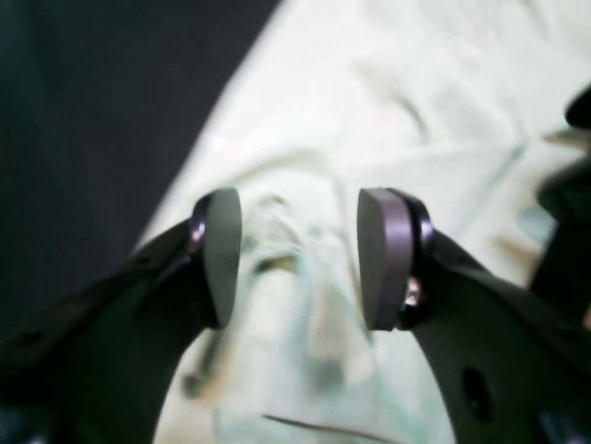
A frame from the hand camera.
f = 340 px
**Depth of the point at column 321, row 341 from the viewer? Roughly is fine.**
20 centimeters

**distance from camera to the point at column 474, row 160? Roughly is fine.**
19 centimeters

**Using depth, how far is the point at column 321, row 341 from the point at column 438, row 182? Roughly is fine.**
12 centimeters

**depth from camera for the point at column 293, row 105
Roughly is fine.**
21 centimeters

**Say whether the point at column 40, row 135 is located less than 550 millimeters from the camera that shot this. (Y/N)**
Y

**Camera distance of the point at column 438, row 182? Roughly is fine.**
20 centimeters

